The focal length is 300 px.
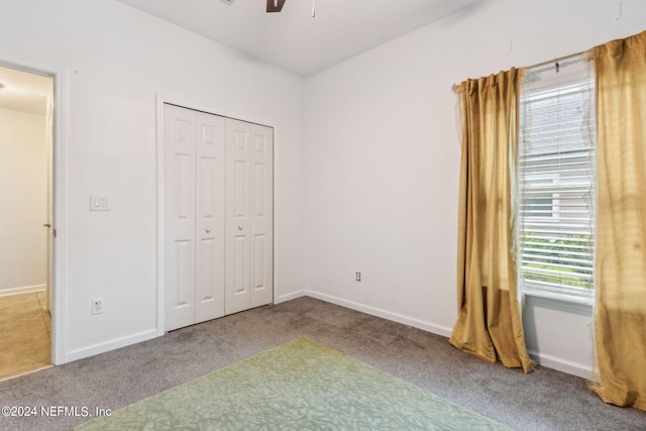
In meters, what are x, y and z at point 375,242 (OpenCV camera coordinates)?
(0.57, 0.29, 3.27)

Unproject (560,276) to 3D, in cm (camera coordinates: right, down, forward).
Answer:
(166, 42, 213)

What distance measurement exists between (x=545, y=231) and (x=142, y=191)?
321 centimetres

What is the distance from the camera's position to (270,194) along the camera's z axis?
12.0 feet

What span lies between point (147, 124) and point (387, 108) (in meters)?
2.26

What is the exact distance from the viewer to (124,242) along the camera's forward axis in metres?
2.54

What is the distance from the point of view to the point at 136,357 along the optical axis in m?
2.32

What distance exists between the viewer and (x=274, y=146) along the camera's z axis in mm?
3674

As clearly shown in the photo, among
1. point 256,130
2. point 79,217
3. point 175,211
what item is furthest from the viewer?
point 256,130

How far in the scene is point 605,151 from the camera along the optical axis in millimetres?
1865

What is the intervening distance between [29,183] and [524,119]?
6.10 m

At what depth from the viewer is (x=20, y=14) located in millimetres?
2088

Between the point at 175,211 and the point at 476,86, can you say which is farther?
the point at 175,211

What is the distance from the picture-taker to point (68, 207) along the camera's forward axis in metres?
2.27

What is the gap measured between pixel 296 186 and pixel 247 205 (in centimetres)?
77

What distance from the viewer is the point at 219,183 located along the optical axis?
3.16m

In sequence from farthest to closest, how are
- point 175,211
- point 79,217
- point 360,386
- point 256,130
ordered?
point 256,130, point 175,211, point 79,217, point 360,386

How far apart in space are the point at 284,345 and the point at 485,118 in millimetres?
2415

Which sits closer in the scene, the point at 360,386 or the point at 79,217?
the point at 360,386

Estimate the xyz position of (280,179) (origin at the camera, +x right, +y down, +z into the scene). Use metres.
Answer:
(-0.53, -0.45, 3.76)

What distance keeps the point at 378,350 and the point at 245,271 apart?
1699 millimetres

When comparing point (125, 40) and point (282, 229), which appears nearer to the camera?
point (125, 40)

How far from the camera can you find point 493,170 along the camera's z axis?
2311mm
